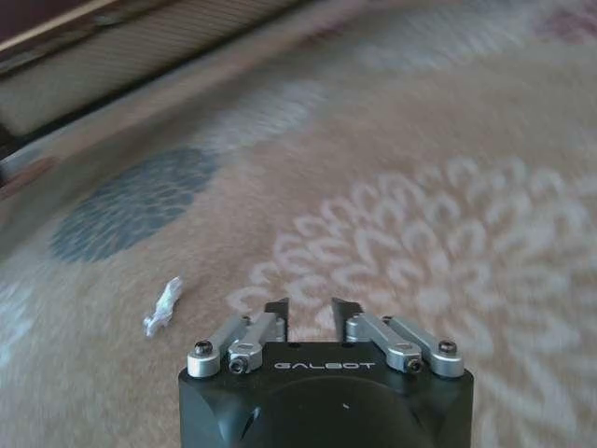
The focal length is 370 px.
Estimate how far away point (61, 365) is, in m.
0.45
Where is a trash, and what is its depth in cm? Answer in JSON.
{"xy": [164, 305], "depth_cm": 44.1}
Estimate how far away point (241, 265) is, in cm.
47.0
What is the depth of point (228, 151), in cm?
75.5
